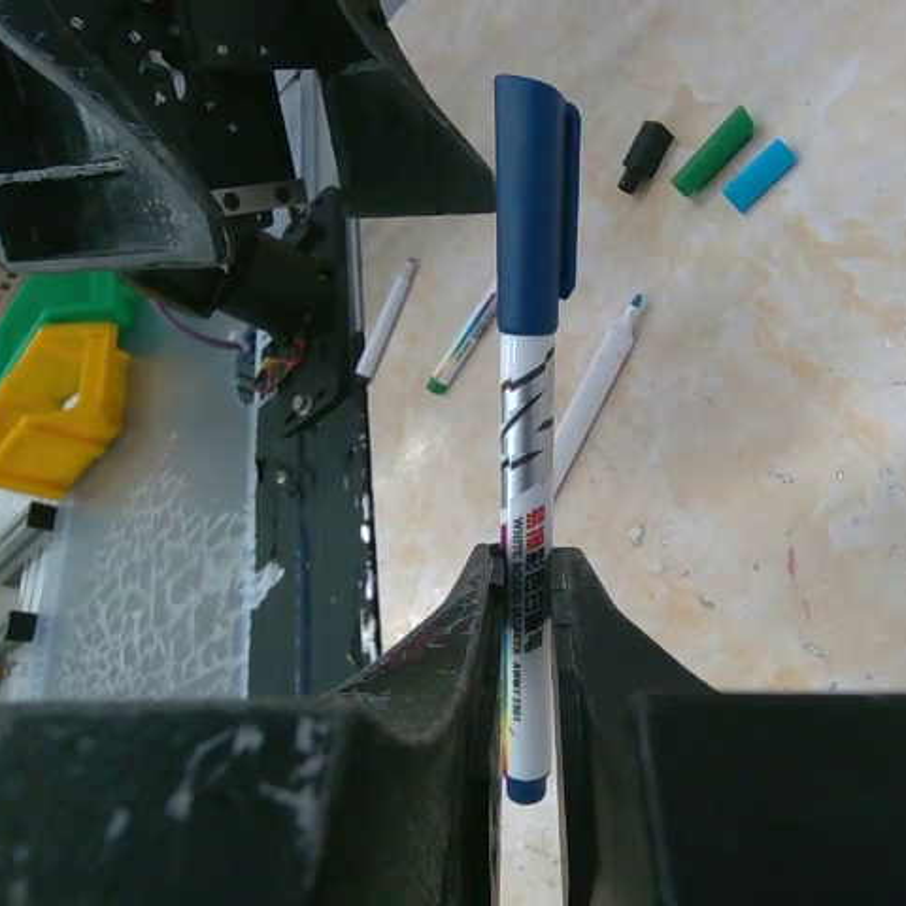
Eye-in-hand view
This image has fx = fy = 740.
what is distance of the dark blue cap at x=538, y=127 to the camera
Answer in a sentence.
Answer:
It's 11.8 centimeters away.
How long is the dark blue cap at x=538, y=127 in actual size? Tell me briefly.
Answer:
Probably 4.0 centimeters.
At what distance from the camera does the black cap at x=652, y=142 appear? Tell me briefly.
Answer:
Depth: 34.6 centimeters.
